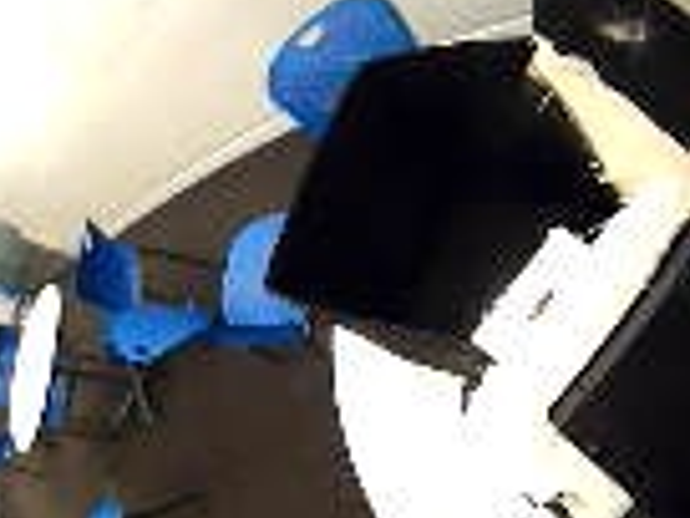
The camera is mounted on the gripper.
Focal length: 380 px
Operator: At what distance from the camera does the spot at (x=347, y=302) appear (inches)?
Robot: 18 in
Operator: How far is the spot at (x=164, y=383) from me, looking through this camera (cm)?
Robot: 236 cm
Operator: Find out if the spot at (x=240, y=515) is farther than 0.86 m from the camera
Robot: yes
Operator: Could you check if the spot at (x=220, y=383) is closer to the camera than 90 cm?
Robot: no
